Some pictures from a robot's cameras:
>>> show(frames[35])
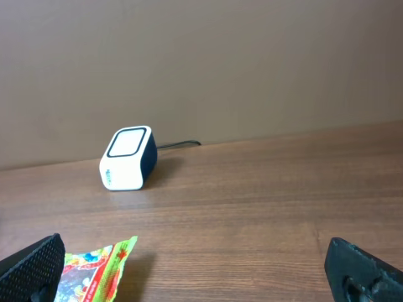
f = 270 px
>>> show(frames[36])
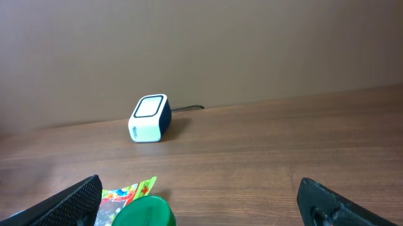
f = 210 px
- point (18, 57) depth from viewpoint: 26 inches
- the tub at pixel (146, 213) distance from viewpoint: 9 inches
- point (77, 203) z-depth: 3 inches
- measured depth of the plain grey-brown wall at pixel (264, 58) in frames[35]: 21 inches
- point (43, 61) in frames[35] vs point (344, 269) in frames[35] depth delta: 20 inches
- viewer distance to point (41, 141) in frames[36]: 27 inches
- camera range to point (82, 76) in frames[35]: 24 inches
